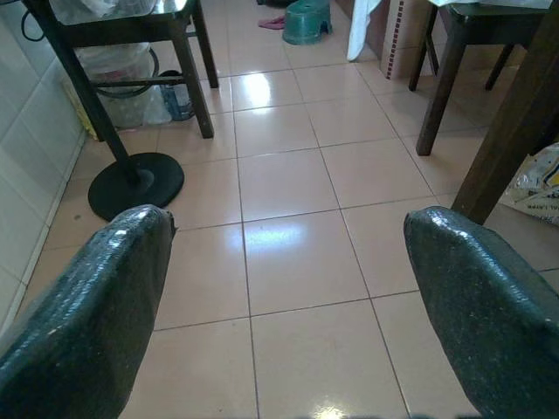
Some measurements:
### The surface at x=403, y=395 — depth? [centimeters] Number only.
70.2

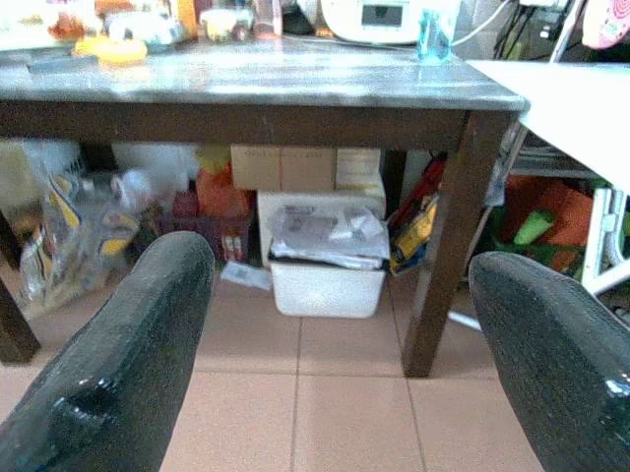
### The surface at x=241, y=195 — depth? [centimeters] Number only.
124.8

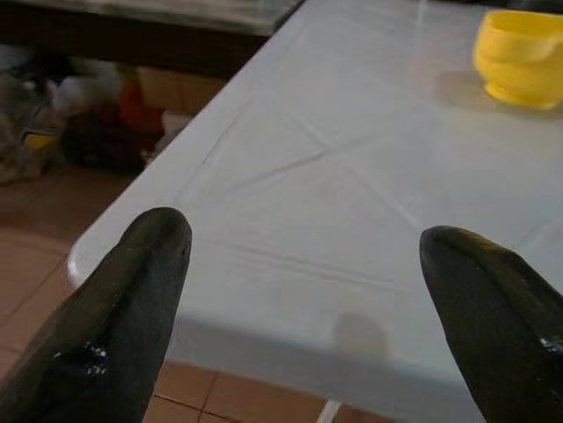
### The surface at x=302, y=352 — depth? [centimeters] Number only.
12.4

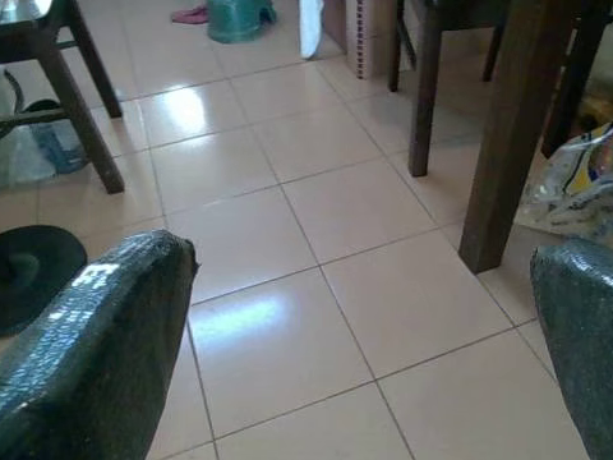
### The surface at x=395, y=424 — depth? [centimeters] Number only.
82.9

